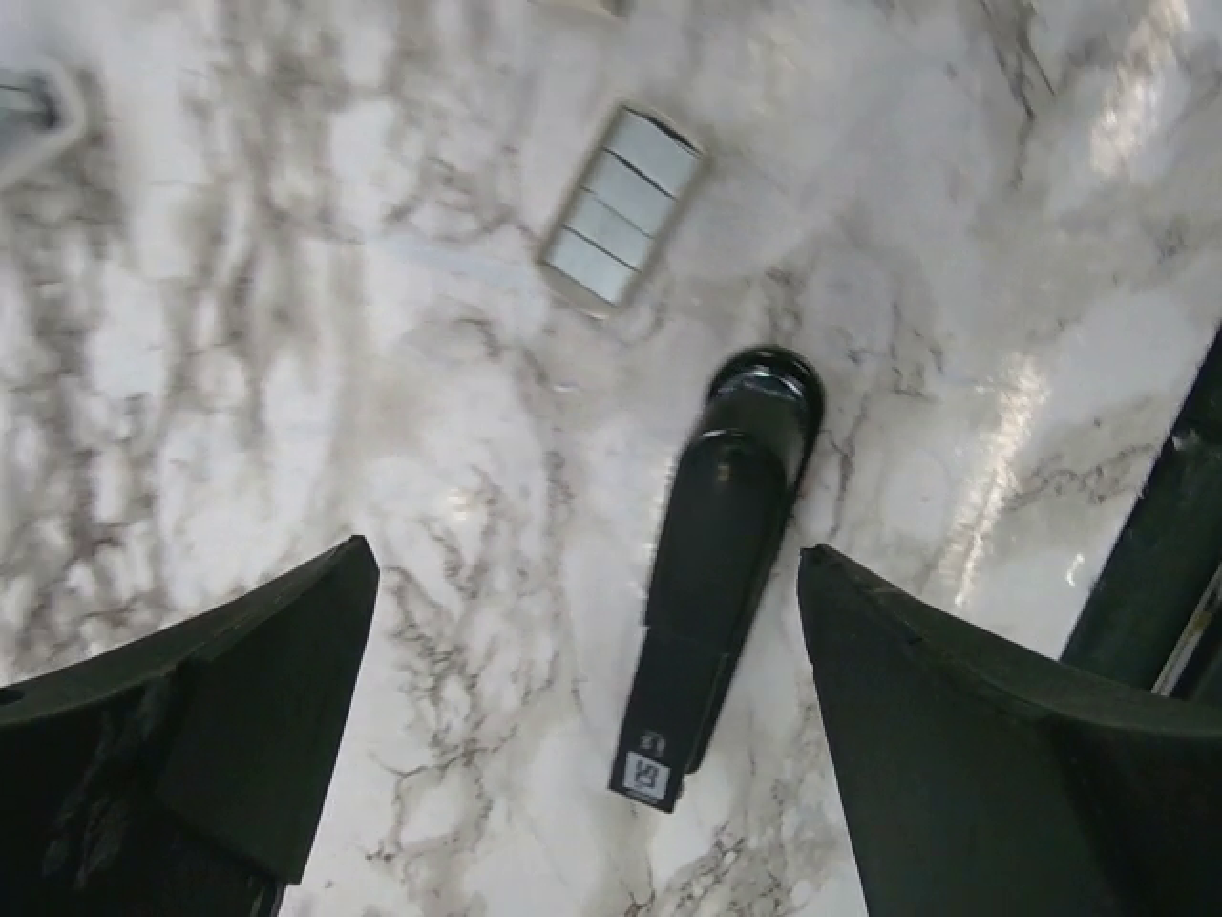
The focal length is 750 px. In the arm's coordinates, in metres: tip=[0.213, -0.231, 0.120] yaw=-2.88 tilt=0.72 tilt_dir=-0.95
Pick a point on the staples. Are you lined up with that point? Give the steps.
Staples: at (613, 207)
Where the gripper would land if lowered straight down: (691, 462)
Error right in the image ≈ -0.021 m
Error up in the image ≈ 0.079 m
Image right, in the arm's axes = (cos(yaw), sin(yaw)) = (cos(-2.88), sin(-2.88)) = (-0.966, -0.259)
Image up, in the arm's axes = (-sin(yaw), cos(yaw)) = (0.259, -0.966)
Move = error right · image right + error up · image up = -0.021 · (-0.966, -0.259) + 0.079 · (0.259, -0.966) = (0.041, -0.071) m
Target = tip + move = (0.213, -0.231) + (0.041, -0.071) = (0.254, -0.302) m
Length of the move = √(0.041² + (-0.071)²) = 0.082 m
Lined up (within 0.02 m)? 0.082 ≥ 0.02, so no
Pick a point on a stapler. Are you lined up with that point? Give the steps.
Stapler: at (716, 575)
Where the gripper would land if lowered straight down: (691, 462)
Error right in the image ≈ 0.020 m
Error up in the image ≈ -0.015 m
Image right, in the arm's axes = (cos(yaw), sin(yaw)) = (cos(-2.88), sin(-2.88)) = (-0.966, -0.259)
Image up, in the arm's axes = (-sin(yaw), cos(yaw)) = (0.259, -0.966)
Move = error right · image right + error up · image up = 0.020 · (-0.966, -0.259) + (-0.015) · (0.259, -0.966) = (-0.023, 0.009) m
Target = tip + move = (0.213, -0.231) + (-0.023, 0.009) = (0.190, -0.222) m
Length of the move = √((-0.023)² + 0.009²) = 0.025 m
Lined up (within 0.02 m)? 0.025 ≥ 0.02, so no
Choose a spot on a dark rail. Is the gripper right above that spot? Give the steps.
Dark rail: at (1165, 575)
Where the gripper would land if lowered straight down: (691, 462)
Error right in the image ≈ 0.139 m
Error up in the image ≈ -0.026 m
Image right, in the arm's axes = (cos(yaw), sin(yaw)) = (cos(-2.88), sin(-2.88)) = (-0.966, -0.259)
Image up, in the arm's axes = (-sin(yaw), cos(yaw)) = (0.259, -0.966)
Move = error right · image right + error up · image up = 0.139 · (-0.966, -0.259) + (-0.026) · (0.259, -0.966) = (-0.141, -0.011) m
Target = tip + move = (0.213, -0.231) + (-0.141, -0.011) = (0.072, -0.242) m
Length of the move = √((-0.141)² + (-0.011)²) = 0.141 m
Lined up (within 0.02 m)? 0.141 ≥ 0.02, so no
